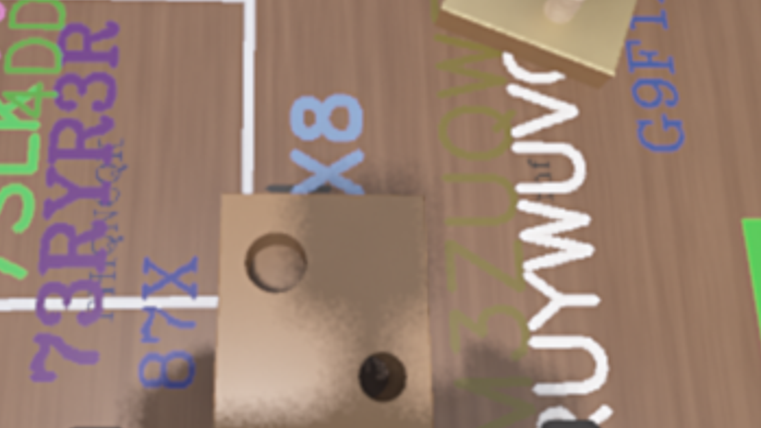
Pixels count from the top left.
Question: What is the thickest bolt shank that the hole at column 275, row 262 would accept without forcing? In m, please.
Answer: 0.017 m

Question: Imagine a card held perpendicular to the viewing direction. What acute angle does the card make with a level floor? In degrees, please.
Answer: 16°

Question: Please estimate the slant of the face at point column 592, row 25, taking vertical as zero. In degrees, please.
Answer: 90°

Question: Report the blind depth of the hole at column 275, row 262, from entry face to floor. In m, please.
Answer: 0.018 m

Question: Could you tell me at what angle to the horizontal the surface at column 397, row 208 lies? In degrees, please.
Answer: 1°

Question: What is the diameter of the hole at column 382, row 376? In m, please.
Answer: 0.013 m

